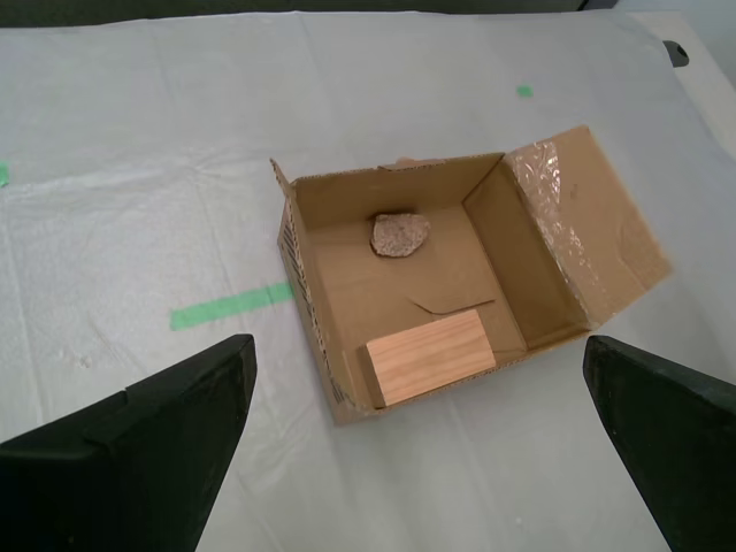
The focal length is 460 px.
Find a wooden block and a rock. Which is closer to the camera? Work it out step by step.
Wooden block: at (415, 361), depth: about 43.4 cm
Rock: at (399, 235), depth: about 49.6 cm
Comparison: 43.4 < 49.6
Answer: wooden block
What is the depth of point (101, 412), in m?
0.066
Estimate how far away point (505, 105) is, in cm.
66.5
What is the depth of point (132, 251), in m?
0.436
